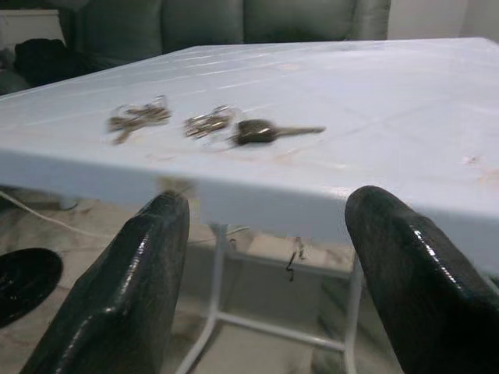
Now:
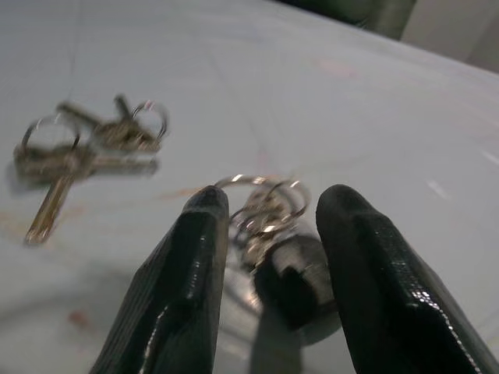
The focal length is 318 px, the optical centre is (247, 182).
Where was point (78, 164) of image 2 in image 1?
[137, 116]
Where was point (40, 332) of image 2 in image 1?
[134, 147]
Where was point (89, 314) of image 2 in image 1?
[148, 144]
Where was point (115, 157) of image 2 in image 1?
[152, 116]
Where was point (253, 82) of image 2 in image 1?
[224, 85]
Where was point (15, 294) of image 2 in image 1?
[124, 143]
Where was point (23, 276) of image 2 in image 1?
[125, 141]
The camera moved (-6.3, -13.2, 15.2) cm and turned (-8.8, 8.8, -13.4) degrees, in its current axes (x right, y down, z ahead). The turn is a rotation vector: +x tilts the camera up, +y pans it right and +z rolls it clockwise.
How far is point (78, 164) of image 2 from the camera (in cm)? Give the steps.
In image 1: (137, 116)
Lens distortion: small
Without the rotation = (137, 116) rotated by (8.8, -8.8, 13.4) degrees = (99, 24)
Disparity in y = 24 - 164 = -140 px
Pixels from centre = 24 - 182 = -158 px
Depth = (focal length * move down - pixels from centre * move ahead) / disparity = (318 * (-13.2) - (-158) * 15.2) / (-140) = (-4197.6 - (-2401.6)) / (-140) = -1796 / (-140) = 12.8 cm
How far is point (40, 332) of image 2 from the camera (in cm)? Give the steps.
In image 1: (134, 147)
Lens distortion: small
Without the rotation = (134, 147) rotated by (8.8, -8.8, 13.4) degrees = (89, 58)
Disparity in y = 58 - 332 = -274 px
Pixels from centre = 58 - 182 = -124 px
Depth = (focal length * move down - pixels from centre * move ahead) / disparity = (318 * (-13.2) - (-124) * 15.2) / (-274) = (-4197.6 - (-1884.8)) / (-274) = -2312.8 / (-274) = 8.4 cm
